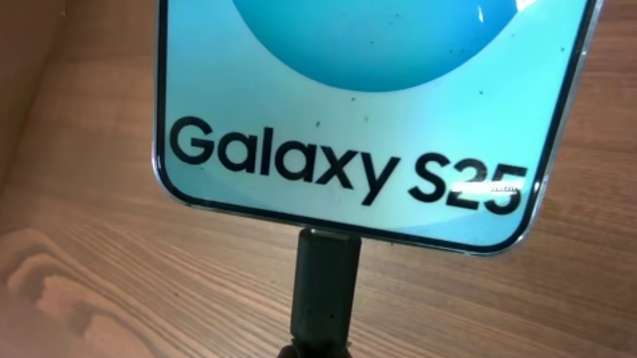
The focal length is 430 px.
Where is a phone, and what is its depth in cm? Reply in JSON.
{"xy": [366, 87], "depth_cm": 6.8}
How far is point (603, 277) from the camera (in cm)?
29.2
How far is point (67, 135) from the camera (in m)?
0.663
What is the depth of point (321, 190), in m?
0.072
